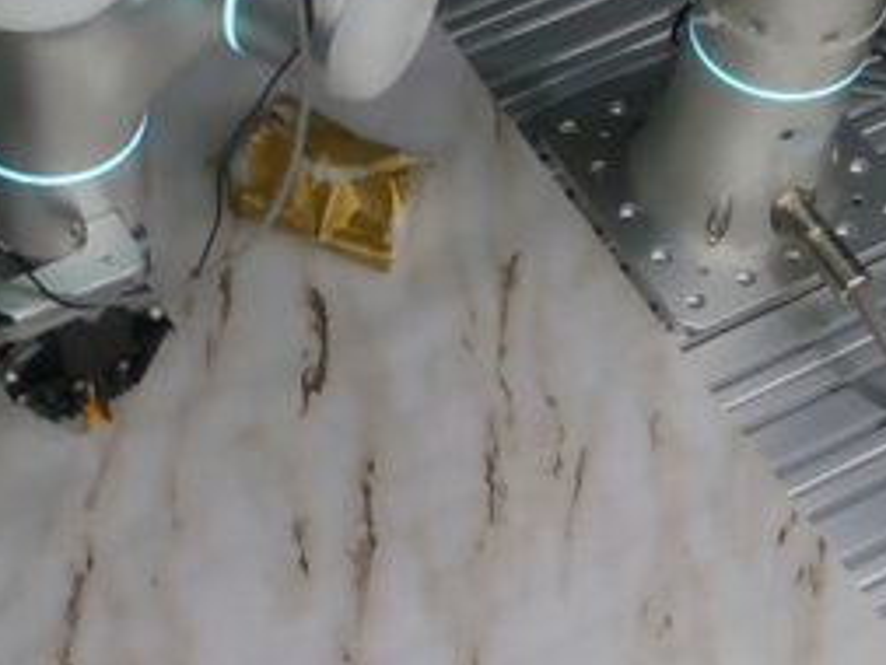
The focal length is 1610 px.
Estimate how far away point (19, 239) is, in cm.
88.2
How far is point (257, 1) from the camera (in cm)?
80.8
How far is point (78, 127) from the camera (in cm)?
80.0
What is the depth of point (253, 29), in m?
0.821
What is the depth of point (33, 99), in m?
0.775
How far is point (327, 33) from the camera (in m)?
0.802
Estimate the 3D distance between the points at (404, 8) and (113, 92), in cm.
15.0
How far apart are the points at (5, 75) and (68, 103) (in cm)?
3.4
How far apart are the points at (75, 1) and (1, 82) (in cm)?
6.4
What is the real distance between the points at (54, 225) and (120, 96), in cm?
9.4
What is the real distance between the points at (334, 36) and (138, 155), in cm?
13.7
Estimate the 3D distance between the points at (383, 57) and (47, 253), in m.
0.217
